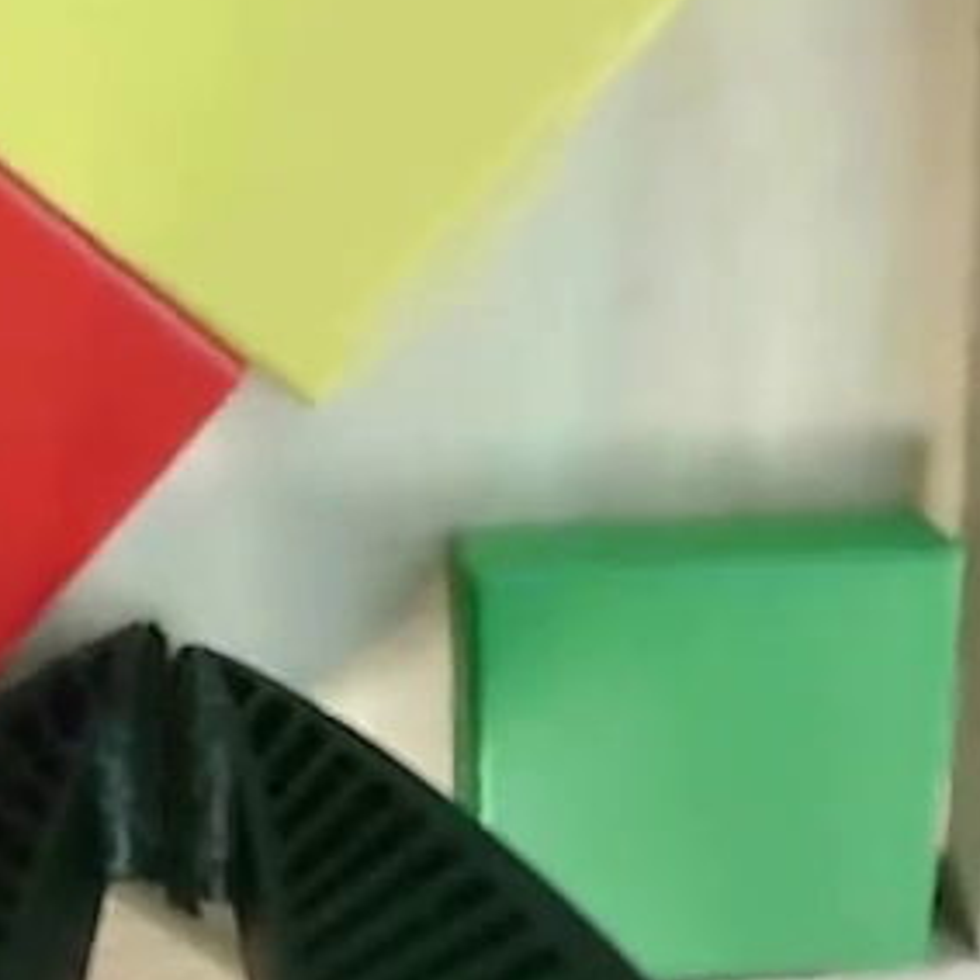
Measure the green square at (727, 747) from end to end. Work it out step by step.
Physical size ≈ 3.5 cm
Edges: (461, 752), (946, 743)
Size in pixels = √((946 − 461)² + (752 − 743)²) = 485 px
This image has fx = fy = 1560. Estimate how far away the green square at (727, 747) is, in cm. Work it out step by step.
Distance from the camera = focal length × physical size ÷ size in pixels = 1560 × 3.5 ÷ 485 = 11.3 cm
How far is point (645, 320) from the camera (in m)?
0.113
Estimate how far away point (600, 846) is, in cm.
11.6
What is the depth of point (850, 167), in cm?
11.0
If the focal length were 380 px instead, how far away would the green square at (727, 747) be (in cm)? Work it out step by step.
Distance from the camera = focal length × physical size ÷ size in pixels = 380 × 3.5 ÷ 485 = 2.7 cm
